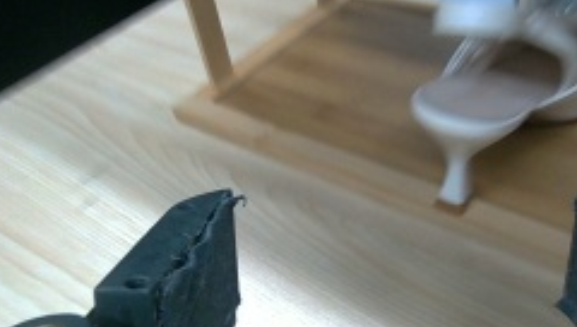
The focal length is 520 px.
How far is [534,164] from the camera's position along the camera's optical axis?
0.290m

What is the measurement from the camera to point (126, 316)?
7.0cm

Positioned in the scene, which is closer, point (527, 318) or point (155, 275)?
point (155, 275)

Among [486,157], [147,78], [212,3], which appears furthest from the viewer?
[147,78]

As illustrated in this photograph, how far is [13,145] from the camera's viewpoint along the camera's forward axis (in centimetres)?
40.1

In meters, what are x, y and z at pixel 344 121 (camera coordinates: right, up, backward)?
(0.039, 0.028, -0.349)

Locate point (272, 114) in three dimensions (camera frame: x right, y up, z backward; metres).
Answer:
(-0.009, 0.034, -0.367)

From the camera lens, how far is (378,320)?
9.45 inches

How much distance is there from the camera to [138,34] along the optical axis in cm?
50.1

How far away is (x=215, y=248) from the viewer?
90 millimetres

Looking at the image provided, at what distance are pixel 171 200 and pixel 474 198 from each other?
7.05 inches

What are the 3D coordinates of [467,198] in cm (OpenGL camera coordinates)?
(9.8, -1.9, -27.4)

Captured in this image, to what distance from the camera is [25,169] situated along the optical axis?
1.232 feet

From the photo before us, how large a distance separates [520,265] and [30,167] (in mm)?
320

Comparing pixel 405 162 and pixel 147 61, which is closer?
pixel 405 162

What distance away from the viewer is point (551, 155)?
0.293 m

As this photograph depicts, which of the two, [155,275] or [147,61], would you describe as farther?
[147,61]

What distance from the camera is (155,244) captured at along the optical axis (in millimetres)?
84

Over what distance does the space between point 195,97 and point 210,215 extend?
0.308 m

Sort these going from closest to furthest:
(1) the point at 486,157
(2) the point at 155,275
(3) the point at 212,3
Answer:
(2) the point at 155,275, (1) the point at 486,157, (3) the point at 212,3

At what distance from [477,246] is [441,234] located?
0.020 meters

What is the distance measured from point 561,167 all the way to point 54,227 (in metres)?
0.301

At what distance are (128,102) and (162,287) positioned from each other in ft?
1.203
